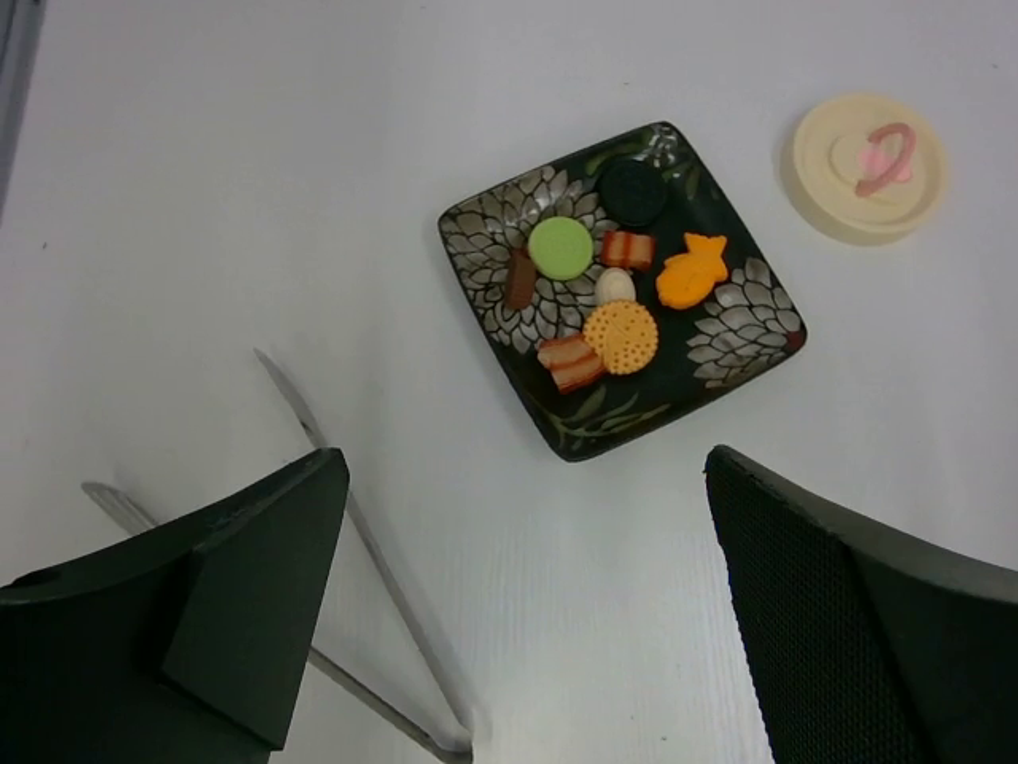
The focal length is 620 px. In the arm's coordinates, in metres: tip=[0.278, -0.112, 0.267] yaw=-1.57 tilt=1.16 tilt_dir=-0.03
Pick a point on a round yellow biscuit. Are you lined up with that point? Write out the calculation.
Round yellow biscuit: at (621, 330)
Where the gripper would land, going straight down: (499, 528)
Gap right in the picture ≈ 0.076 m
Gap up in the picture ≈ 0.122 m
Picture right, in the arm's axes = (cos(yaw), sin(yaw)) = (cos(-1.57), sin(-1.57)) = (0.001, -1.000)
Picture up, in the arm's axes = (-sin(yaw), cos(yaw)) = (1.000, 0.001)
Move = gap right * picture right + gap up * picture up = 0.076 * (0.001, -1.000) + 0.122 * (1.000, 0.001) = (0.122, -0.076) m
New position = tip + move = (0.278, -0.112) + (0.122, -0.076) = (0.400, -0.188) m
Length of the move = sqrt(0.122^2 + (-0.076)^2) = 0.144 m
Lined up (within 0.02 m)? 0.144 >= 0.02, so no
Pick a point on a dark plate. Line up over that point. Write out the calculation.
Dark plate: at (748, 327)
Where the gripper would land, going straight down: (499, 528)
Gap right in the picture ≈ 0.165 m
Gap up in the picture ≈ 0.130 m
Picture right, in the arm's axes = (cos(yaw), sin(yaw)) = (cos(-1.57), sin(-1.57)) = (0.001, -1.000)
Picture up, in the arm's axes = (-sin(yaw), cos(yaw)) = (1.000, 0.001)
Move = gap right * picture right + gap up * picture up = 0.165 * (0.001, -1.000) + 0.130 * (1.000, 0.001) = (0.130, -0.165) m
New position = tip + move = (0.278, -0.112) + (0.130, -0.165) = (0.408, -0.277) m
Length of the move = sqrt(0.130^2 + (-0.165)^2) = 0.210 m
Already lined up (within 0.02 m)? 0.210 >= 0.02, so no
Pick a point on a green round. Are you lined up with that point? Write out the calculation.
Green round: at (560, 245)
Where the gripper would land, going straight down: (499, 528)
Gap right in the picture ≈ 0.039 m
Gap up in the picture ≈ 0.184 m
Picture right, in the arm's axes = (cos(yaw), sin(yaw)) = (cos(-1.57), sin(-1.57)) = (0.001, -1.000)
Picture up, in the arm's axes = (-sin(yaw), cos(yaw)) = (1.000, 0.001)
Move = gap right * picture right + gap up * picture up = 0.039 * (0.001, -1.000) + 0.184 * (1.000, 0.001) = (0.184, -0.039) m
New position = tip + move = (0.278, -0.112) + (0.184, -0.039) = (0.462, -0.151) m
Length of the move = sqrt(0.184^2 + (-0.039)^2) = 0.188 m
Lined up (within 0.02 m)? 0.188 >= 0.02, so no
